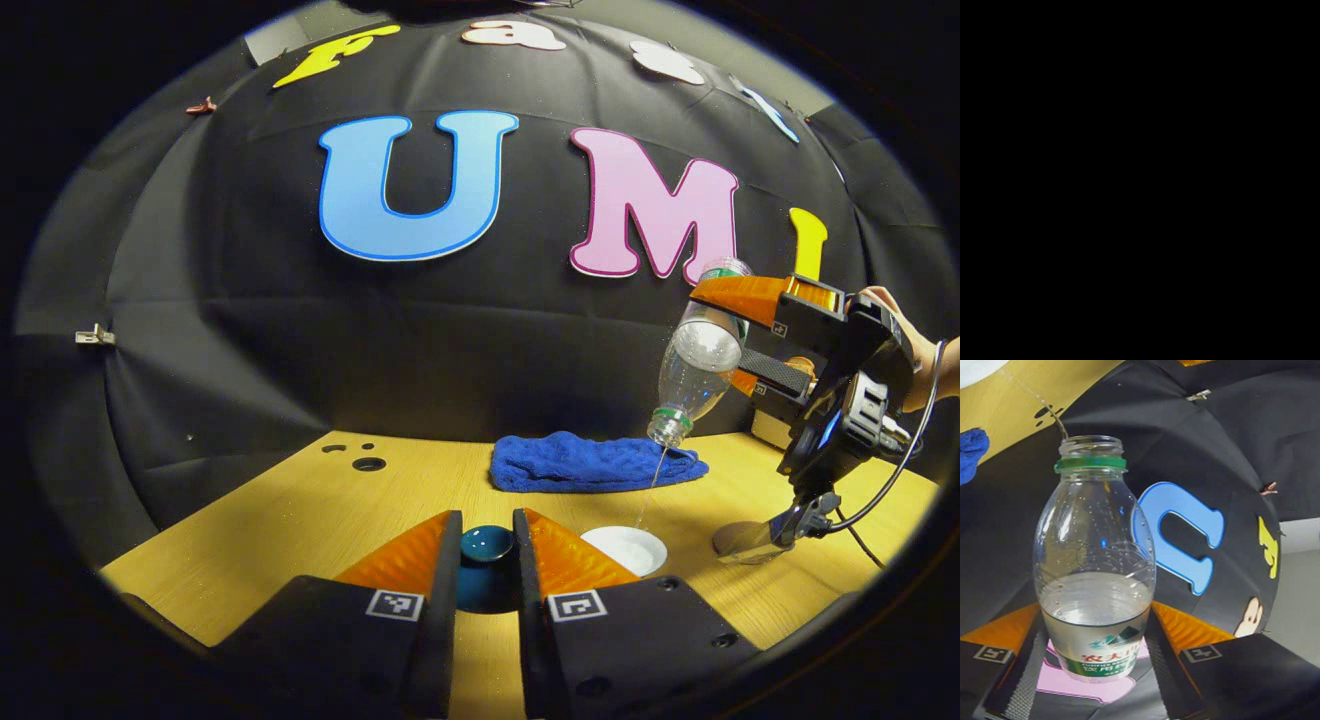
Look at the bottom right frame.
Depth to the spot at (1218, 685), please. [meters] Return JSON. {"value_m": 0.060}
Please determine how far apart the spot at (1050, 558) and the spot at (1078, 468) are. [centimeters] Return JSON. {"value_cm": 5.0}
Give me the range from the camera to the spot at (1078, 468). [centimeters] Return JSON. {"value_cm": 9.8}
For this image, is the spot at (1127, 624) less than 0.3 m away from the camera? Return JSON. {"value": true}
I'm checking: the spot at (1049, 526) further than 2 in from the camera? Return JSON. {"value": true}
